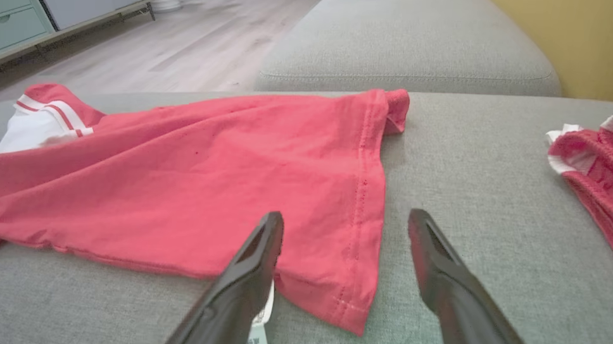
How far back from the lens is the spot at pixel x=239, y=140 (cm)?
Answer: 22.5 cm
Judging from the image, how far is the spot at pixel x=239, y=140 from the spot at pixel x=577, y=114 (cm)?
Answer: 33.2 cm
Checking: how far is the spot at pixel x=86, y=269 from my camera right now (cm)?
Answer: 19.7 cm
